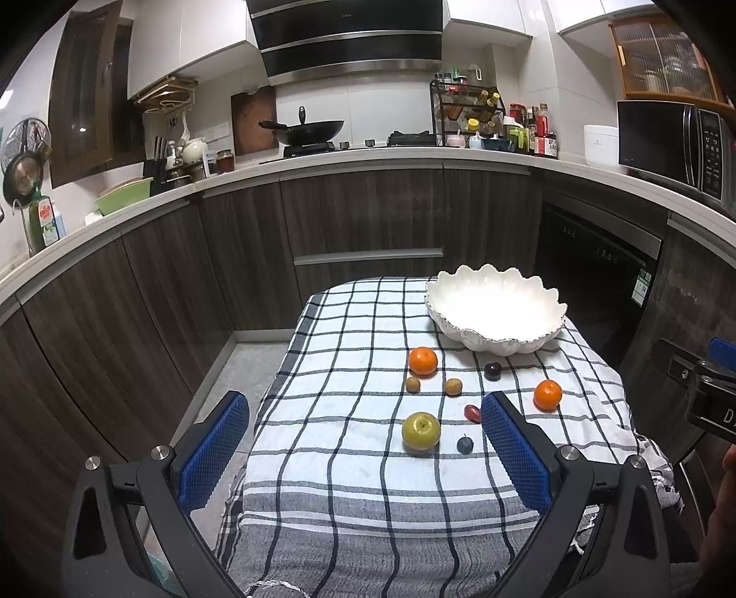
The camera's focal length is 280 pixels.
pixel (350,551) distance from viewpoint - 9 inches
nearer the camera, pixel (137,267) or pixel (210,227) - pixel (137,267)
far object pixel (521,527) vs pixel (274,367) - pixel (274,367)
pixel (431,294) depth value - 21 inches
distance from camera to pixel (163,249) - 31 inches
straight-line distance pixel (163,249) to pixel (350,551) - 39 inches
